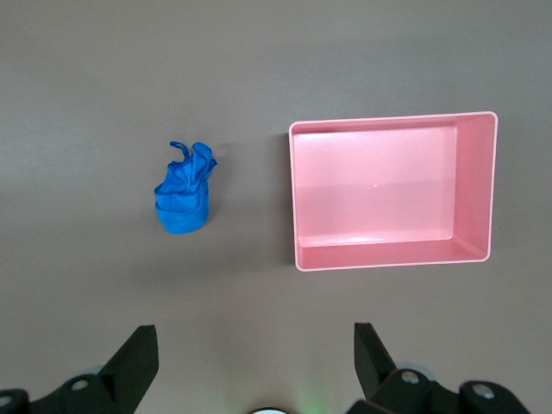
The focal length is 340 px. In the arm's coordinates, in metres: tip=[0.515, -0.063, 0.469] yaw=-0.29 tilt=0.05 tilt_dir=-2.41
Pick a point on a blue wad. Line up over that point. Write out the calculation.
Blue wad: at (183, 194)
Spot straight below the gripper: (276, 200)
Offset right in the picture ≈ -0.157 m
Offset up in the picture ≈ 0.019 m
Picture right, in the arm's axes = (cos(yaw), sin(yaw)) = (cos(-0.29), sin(-0.29)) = (0.958, -0.286)
Picture up, in the arm's axes = (-sin(yaw), cos(yaw)) = (0.286, 0.958)
Move = offset right * picture right + offset up * picture up = -0.157 * (0.958, -0.286) + 0.019 * (0.286, 0.958) = (-0.145, 0.063) m
Target = tip + move = (0.515, -0.063) + (-0.145, 0.063) = (0.370, 0.000) m
Distance to move = sqrt((-0.145)^2 + 0.063^2) = 0.158 m
Lined up already (within 0.02 m)? 0.158 >= 0.02, so no
